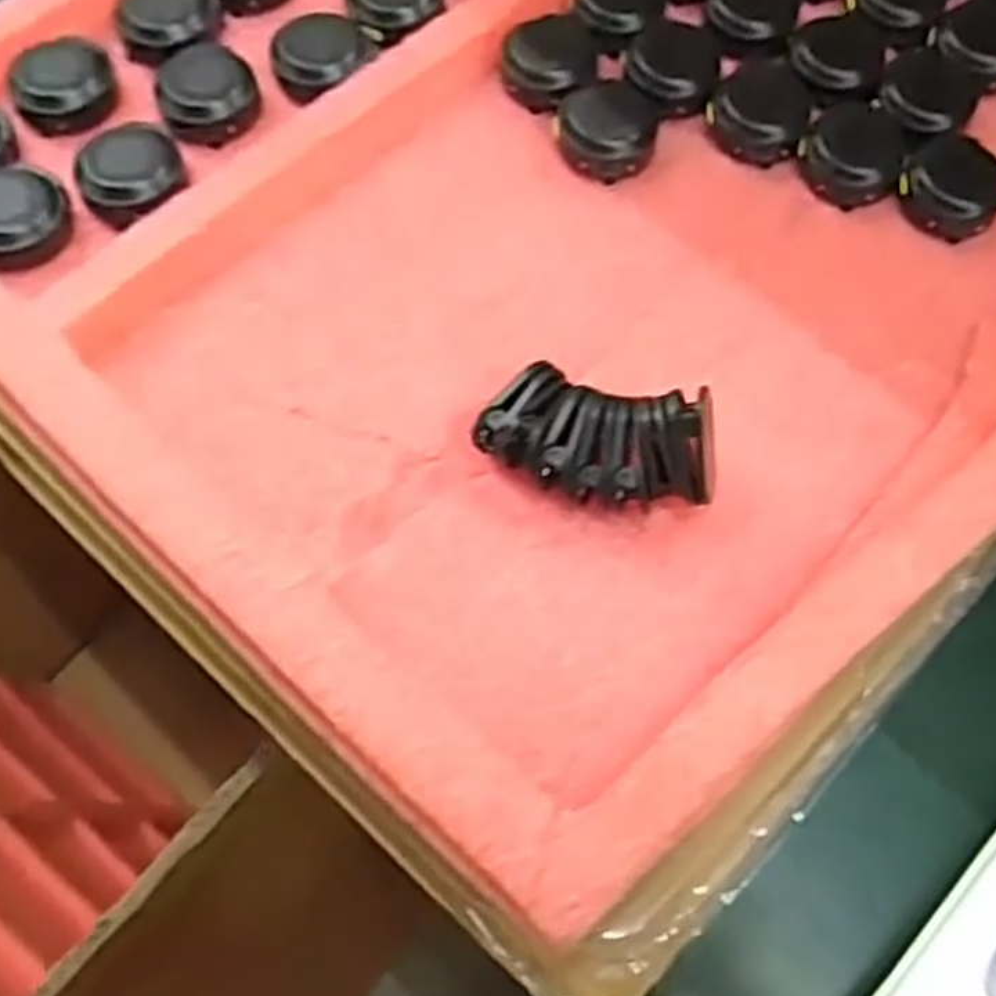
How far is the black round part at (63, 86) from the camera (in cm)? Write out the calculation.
Edge pixels: (8, 86), (117, 86)
True size ≈ 3.2 cm
Size in pixels = 117 - 8 = 109 px
Focal length ≈ 1080 px
Depth = focal length · true size / size in pixels = 1080 · 3.2 / 109 = 31.7 cm
